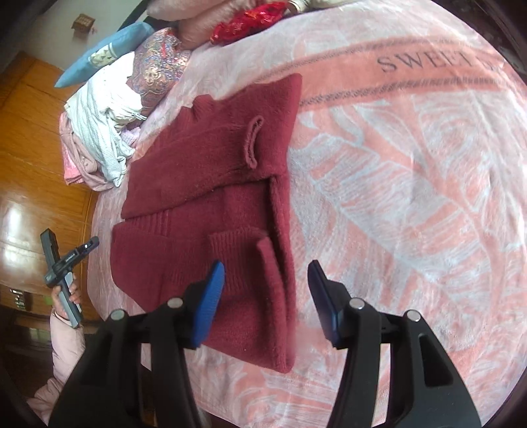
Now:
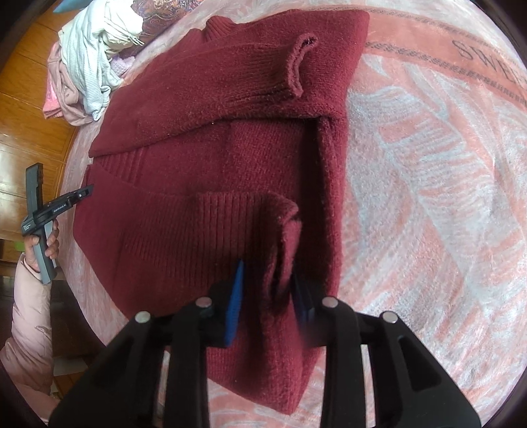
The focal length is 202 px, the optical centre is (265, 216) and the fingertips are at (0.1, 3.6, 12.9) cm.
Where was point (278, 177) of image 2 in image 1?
[253, 217]
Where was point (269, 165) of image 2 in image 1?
[248, 211]
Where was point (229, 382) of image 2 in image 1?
[241, 353]
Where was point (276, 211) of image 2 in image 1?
[255, 237]
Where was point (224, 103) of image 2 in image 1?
[216, 177]
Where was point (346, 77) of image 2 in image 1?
[284, 143]
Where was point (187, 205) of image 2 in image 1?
[204, 244]
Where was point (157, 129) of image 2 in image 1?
[176, 196]
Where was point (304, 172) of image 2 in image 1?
[266, 212]
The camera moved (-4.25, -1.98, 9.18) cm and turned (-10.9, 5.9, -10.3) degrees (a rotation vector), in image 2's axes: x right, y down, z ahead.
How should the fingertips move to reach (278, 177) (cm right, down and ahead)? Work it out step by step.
In image 1: (253, 217)
Lens distortion: small
Without the rotation = (253, 217) rotated by (10.9, -5.9, 10.3) degrees = (235, 174)
Parallax in x = 235 − 278 = -43 px
Pixels from centre = 235 − 265 = -30 px
Depth = (focal length × move right − pixels from centre × move ahead) ÷ parallax = (202 × (-4.25) − (-30) × 9.18) ÷ (-43) = (-858.5 − (-275.4)) ÷ (-43) = -583.1 ÷ (-43) = 13.6 cm
Right of the camera = (x − centre x) × depth ÷ focal length = (278 − 265) × 13.6 ÷ 202 = 0.9 cm
Down from the camera = (y − centre y) × depth ÷ focal length = (177 − 216) × 13.6 ÷ 202 = -2.6 cm
From the fingertips = (right, down, depth) − fingertips = (0.9, -2.6, 13.6) − (0.1, 3.6, 12.9) = (0.8, -6.2, 0.7) cm
Between the fingers? no
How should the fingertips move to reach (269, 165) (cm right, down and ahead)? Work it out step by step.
In image 1: (248, 211)
Lens distortion: small
Without the rotation = (248, 211) rotated by (10.9, -5.9, 10.3) degrees = (231, 167)
Parallax in x = 231 − 269 = -38 px
Pixels from centre = 231 − 265 = -34 px
Depth = (focal length × move right − pixels from centre × move ahead) ÷ parallax = (202 × (-4.25) − (-34) × 9.18) ÷ (-38) = (-858.5 − (-312.12)) ÷ (-38) = -546.38 ÷ (-38) = 14.4 cm
Right of the camera = (x − centre x) × depth ÷ focal length = (269 − 265) × 14.4 ÷ 202 = 0.3 cm
Down from the camera = (y − centre y) × depth ÷ focal length = (165 − 216) × 14.4 ÷ 202 = -3.6 cm
From the fingertips = (right, down, depth) − fingertips = (0.3, -3.6, 14.4) − (0.1, 3.6, 12.9) = (0.2, -7.2, 1.5) cm
Between the fingers? no
